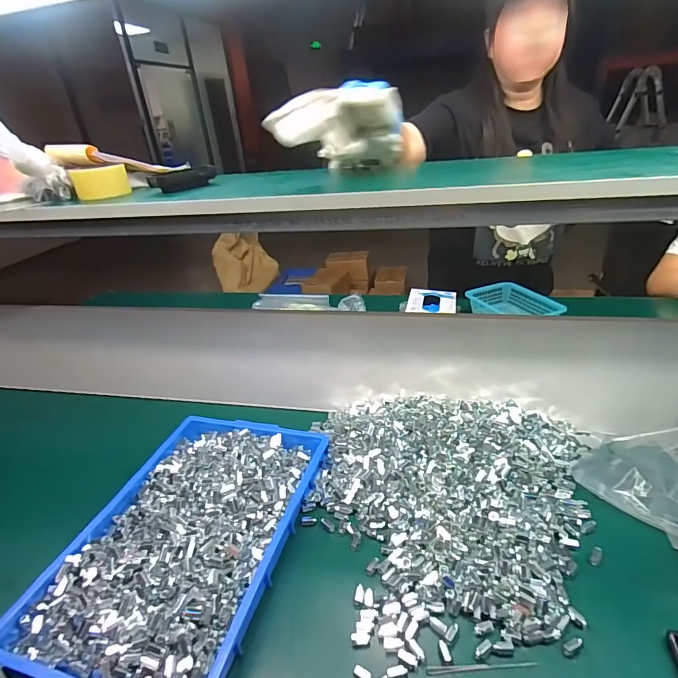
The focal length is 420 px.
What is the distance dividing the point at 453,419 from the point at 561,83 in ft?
2.79

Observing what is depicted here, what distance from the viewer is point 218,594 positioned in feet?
1.66

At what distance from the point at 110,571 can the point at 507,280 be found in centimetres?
109.6

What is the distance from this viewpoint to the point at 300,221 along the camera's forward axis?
1.906 ft

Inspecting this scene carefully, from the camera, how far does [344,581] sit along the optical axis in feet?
1.79

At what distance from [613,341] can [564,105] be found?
2.051 feet

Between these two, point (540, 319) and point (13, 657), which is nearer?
point (13, 657)

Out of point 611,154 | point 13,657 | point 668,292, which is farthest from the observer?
point 668,292

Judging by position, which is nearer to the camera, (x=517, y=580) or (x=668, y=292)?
(x=517, y=580)

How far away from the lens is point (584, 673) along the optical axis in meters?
0.44

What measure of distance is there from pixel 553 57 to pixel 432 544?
987 mm

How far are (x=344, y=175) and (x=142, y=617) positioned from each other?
2.289 feet

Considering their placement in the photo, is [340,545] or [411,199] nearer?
[411,199]

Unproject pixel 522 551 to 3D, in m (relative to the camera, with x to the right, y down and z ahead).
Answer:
(0.231, 0.268, 0.533)

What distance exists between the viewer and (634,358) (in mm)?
727

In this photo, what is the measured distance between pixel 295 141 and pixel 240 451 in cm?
50.0

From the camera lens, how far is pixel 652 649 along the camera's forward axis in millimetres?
454

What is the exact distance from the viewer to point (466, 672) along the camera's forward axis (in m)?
0.45

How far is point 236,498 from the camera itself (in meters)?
0.62

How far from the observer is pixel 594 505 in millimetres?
610

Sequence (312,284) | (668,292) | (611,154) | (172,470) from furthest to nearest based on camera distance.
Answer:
(312,284)
(668,292)
(172,470)
(611,154)

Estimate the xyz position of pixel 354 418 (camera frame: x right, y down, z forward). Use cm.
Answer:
(2.9, 14.6, 77.6)

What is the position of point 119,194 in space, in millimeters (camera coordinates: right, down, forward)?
(-366, -242, 707)
